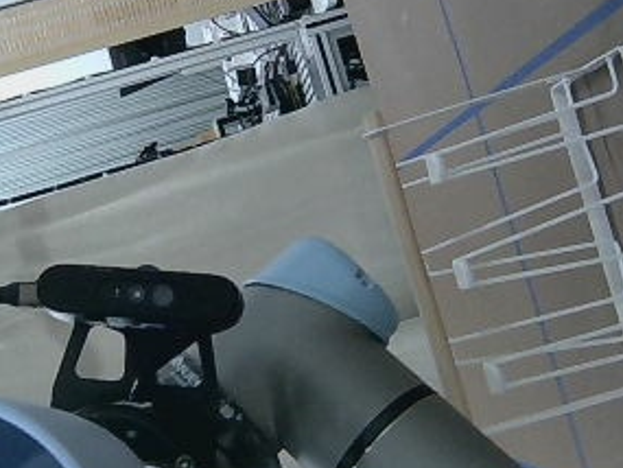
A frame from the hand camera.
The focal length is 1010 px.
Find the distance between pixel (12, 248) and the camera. 1.933 m
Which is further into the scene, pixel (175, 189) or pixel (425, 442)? Pixel (175, 189)
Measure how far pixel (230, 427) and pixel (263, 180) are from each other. 1.496 m
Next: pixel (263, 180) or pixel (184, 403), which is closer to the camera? Pixel (184, 403)
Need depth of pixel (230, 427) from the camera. 0.457 m
